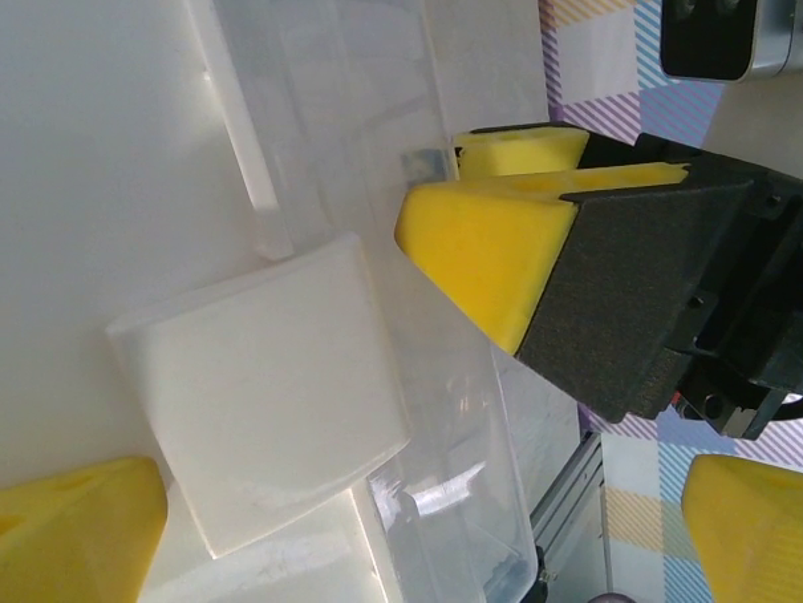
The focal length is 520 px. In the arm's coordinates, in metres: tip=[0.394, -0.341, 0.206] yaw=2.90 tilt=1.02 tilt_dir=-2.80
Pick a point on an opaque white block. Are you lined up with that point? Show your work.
Opaque white block: at (260, 371)
Going straight down, the gripper lands at: (39, 388)
Offset right in the picture ≈ -0.013 m (measured parallel to the ground, though from here the point appears right of the landing spot)
Offset up in the picture ≈ 0.019 m
Picture right, in the arm's axes = (cos(yaw), sin(yaw)) = (cos(2.90), sin(2.90)) = (-0.971, 0.239)
Picture up, in the arm's axes = (-sin(yaw), cos(yaw)) = (-0.239, -0.971)
Move = offset right * picture right + offset up * picture up = -0.013 * (-0.971, 0.239) + 0.019 * (-0.239, -0.971) = (0.008, -0.022) m
New position = tip + move = (0.394, -0.341) + (0.008, -0.022) = (0.402, -0.363) m
Distance to move = sqrt(0.008^2 + (-0.022)^2) = 0.023 m
Lined up (within 0.02 m)? 0.023 >= 0.02, so no
